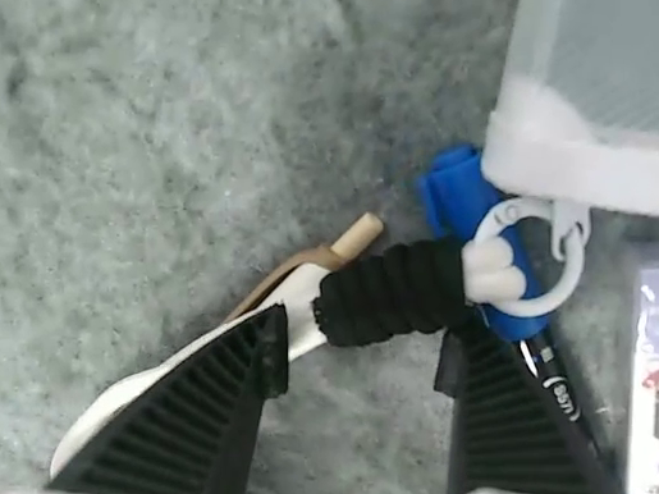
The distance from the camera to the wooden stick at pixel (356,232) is 132 mm.
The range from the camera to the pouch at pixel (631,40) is 107 mm.
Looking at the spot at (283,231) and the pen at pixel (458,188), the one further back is the spot at (283,231).
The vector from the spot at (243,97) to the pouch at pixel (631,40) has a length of 81 mm.
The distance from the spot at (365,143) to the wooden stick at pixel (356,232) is 20 mm.
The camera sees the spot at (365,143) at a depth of 128 mm.
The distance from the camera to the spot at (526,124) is 115 mm.
